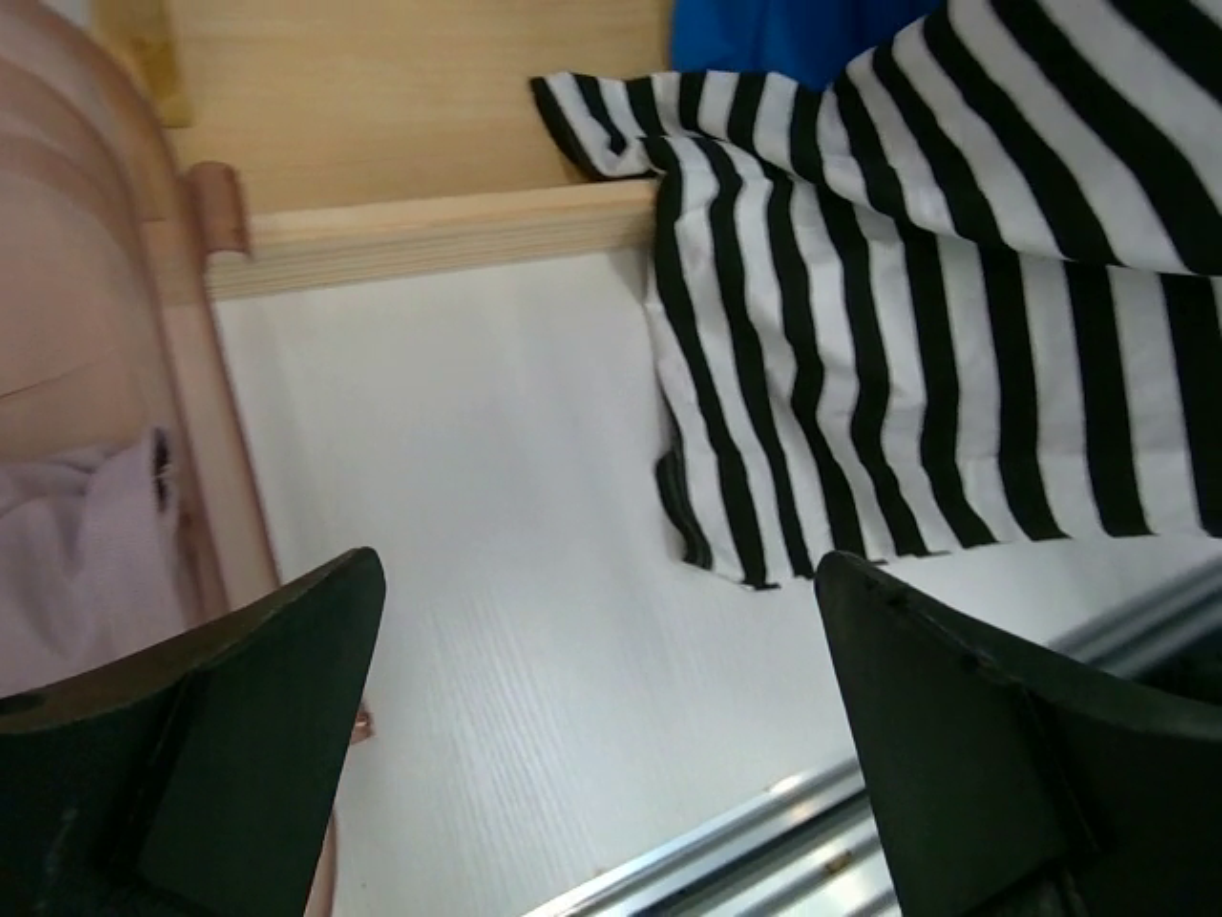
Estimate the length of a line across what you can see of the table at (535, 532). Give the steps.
Actual size ≈ 32.7 cm
Edges: (484, 269), (602, 869)
Apparent size = √((602 − 484)² + (869 − 269)²) = 611 px
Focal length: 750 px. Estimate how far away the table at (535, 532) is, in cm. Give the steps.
Distance = focal length × actual size ÷ apparent size = 750 × 32.7 ÷ 611 = 40.1 cm
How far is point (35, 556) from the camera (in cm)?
25.3
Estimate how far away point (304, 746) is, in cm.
10.9
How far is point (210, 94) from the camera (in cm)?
39.2
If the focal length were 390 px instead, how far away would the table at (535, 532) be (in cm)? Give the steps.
Distance = focal length × actual size ÷ apparent size = 390 × 32.7 ÷ 611 = 20.9 cm
